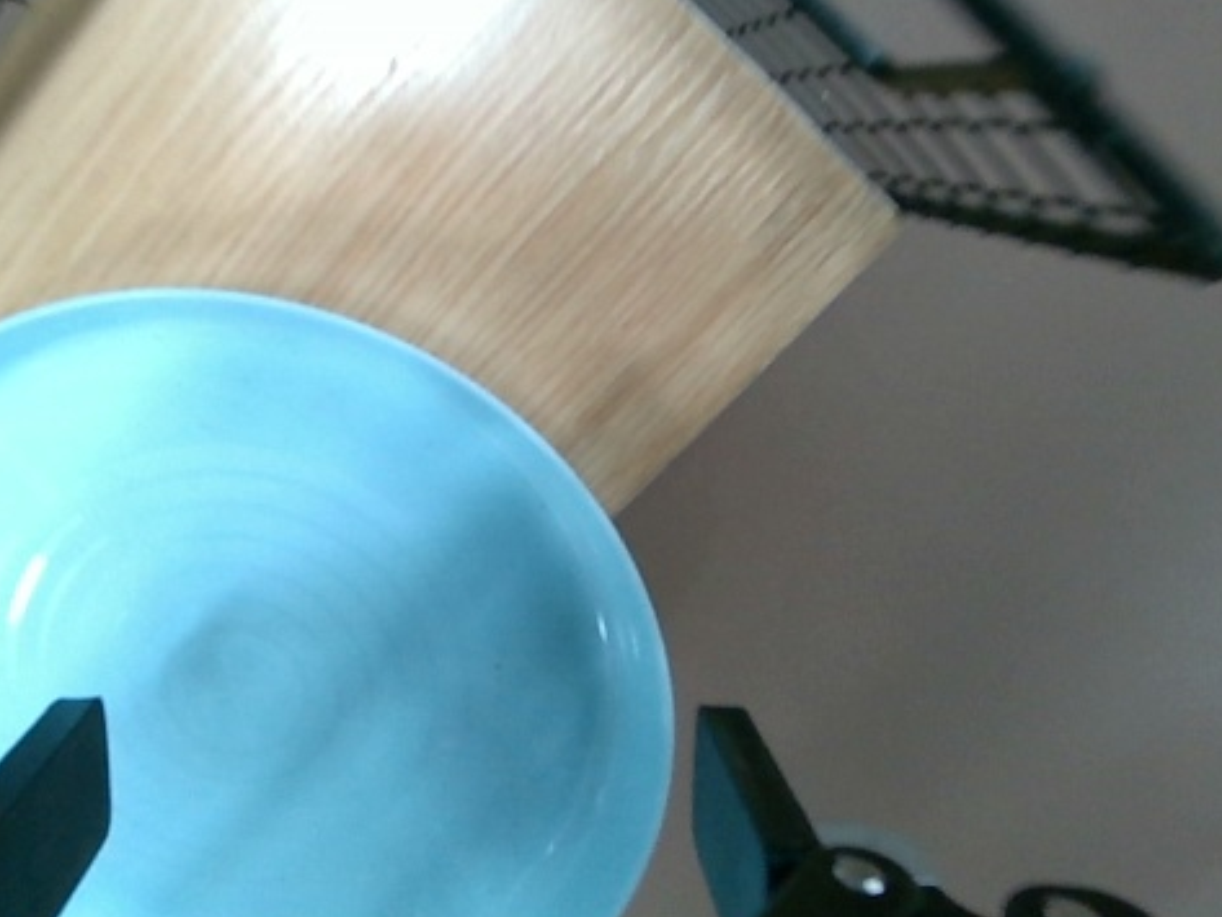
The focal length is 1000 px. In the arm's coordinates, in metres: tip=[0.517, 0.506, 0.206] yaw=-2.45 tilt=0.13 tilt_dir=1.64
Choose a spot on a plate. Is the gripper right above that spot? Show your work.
Plate: pixel (352, 616)
Where the gripper would land: (437, 615)
Gap right in the image ≈ -0.018 m
Gap up in the image ≈ 0.000 m
Image right, in the arm's axes = (cos(yaw), sin(yaw)) = (cos(-2.45), sin(-2.45)) = (-0.770, -0.638)
Image up, in the arm's axes = (-sin(yaw), cos(yaw)) = (0.638, -0.770)
Move = gap right × image right + gap up × image up = -0.018 × (-0.770, -0.638) + 0.000 × (0.638, -0.770) = (0.014, 0.011) m
Target = tip + move = (0.517, 0.506) + (0.014, 0.011) = (0.531, 0.517) m
Length of the move = √(0.014² + 0.011²) = 0.018 m
Lined up (within 0.02 m)? 0.018 < 0.02, so yes
